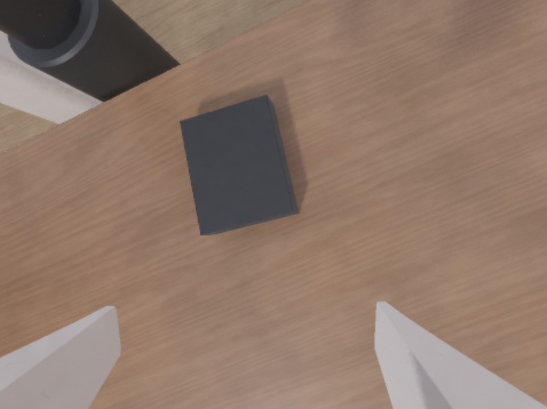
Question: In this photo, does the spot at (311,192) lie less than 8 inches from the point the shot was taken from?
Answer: nope

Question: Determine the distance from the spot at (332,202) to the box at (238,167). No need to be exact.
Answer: 3 inches

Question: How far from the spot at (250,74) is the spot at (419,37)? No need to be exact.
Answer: 5 inches

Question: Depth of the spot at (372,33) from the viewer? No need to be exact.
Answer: 10 inches

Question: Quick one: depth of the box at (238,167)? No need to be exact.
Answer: 9 inches

